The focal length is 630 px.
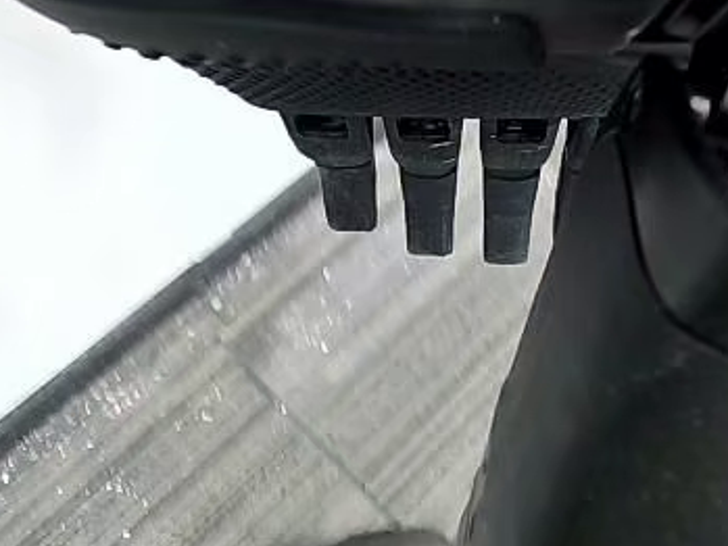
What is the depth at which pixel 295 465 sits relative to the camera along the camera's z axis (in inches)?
23.19

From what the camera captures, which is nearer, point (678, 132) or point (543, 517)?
point (678, 132)

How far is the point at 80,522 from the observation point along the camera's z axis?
22.86 inches

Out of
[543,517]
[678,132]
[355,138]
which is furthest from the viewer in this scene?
[355,138]

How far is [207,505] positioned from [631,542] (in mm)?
565

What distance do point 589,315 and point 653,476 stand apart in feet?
0.056

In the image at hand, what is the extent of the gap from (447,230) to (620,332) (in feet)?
0.431

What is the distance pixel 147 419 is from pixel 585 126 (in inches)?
22.16

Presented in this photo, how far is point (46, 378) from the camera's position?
0.580 m

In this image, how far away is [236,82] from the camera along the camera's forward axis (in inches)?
3.27

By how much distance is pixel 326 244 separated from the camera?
61.1cm

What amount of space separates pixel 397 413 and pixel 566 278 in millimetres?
549

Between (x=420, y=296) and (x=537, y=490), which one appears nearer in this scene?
(x=537, y=490)

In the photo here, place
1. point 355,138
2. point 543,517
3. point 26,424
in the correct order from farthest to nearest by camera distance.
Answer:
point 26,424 > point 355,138 > point 543,517

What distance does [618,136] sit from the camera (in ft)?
0.185

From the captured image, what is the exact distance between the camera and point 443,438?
0.599 m

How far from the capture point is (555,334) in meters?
0.068

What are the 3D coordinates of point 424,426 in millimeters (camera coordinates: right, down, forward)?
(58, 143, 599)

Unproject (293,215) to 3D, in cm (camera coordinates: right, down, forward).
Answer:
(-6.4, -5.4, 61.3)

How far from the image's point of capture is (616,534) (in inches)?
2.61

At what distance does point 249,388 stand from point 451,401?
0.597 feet

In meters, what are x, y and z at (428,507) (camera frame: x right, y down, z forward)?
(0.061, 0.213, 0.591)
